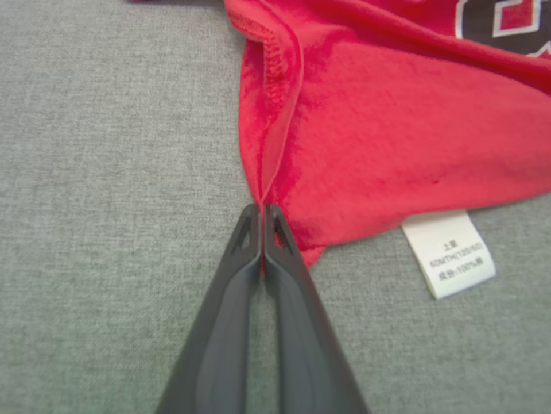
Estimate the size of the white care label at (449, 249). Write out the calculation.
Actual size ≈ 2.9 cm
Edge pixels: (433, 213), (467, 288)
Apparent size = √((467 − 433)² + (288 − 213)²) = 82 px
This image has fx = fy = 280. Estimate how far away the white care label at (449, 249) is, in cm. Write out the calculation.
Depth = focal length × actual size / apparent size = 280 × 2.9 / 82 = 9.9 cm
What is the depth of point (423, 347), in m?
0.091
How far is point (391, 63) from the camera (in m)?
0.131
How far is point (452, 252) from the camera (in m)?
0.102
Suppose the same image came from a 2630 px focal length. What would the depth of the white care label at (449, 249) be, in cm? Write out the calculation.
Depth = focal length × actual size / apparent size = 2630 × 2.9 / 82 = 93.0 cm
